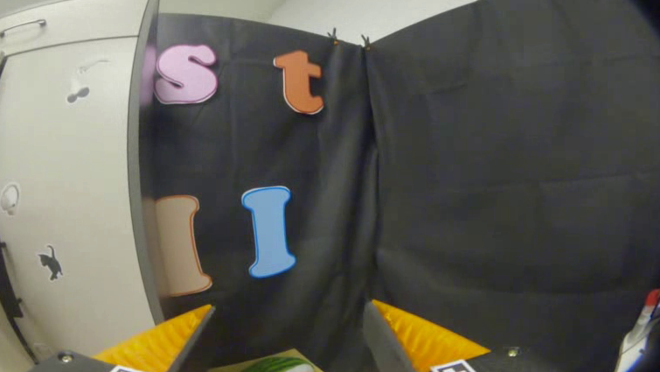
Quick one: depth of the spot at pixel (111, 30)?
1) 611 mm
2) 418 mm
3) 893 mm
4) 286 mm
4
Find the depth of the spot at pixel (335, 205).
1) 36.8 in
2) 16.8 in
1
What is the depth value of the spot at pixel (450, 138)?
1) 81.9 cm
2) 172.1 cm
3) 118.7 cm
1
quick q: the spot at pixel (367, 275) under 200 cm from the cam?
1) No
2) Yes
2
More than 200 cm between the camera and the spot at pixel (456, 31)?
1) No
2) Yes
1
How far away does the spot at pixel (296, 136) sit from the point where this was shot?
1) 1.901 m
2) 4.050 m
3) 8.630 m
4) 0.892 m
4
